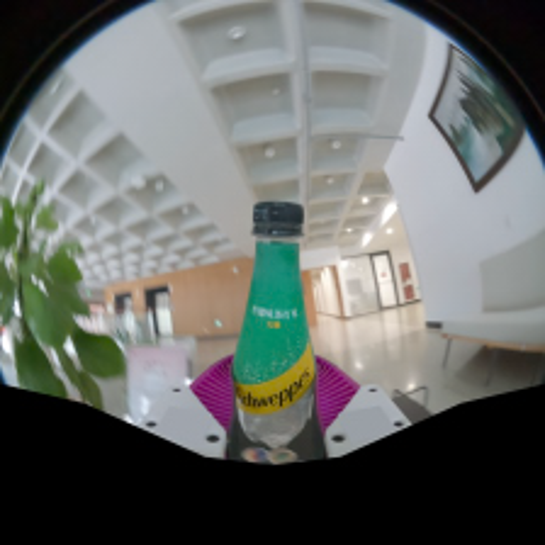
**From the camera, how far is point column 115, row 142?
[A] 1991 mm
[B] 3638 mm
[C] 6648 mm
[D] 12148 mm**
A

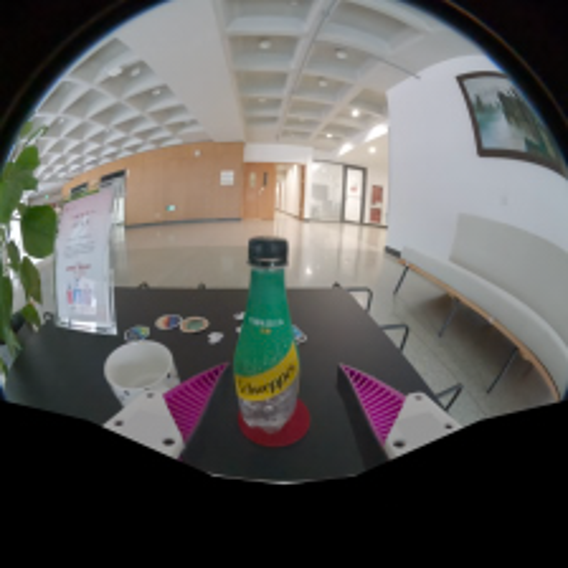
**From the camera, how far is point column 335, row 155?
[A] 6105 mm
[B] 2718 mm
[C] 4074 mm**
A

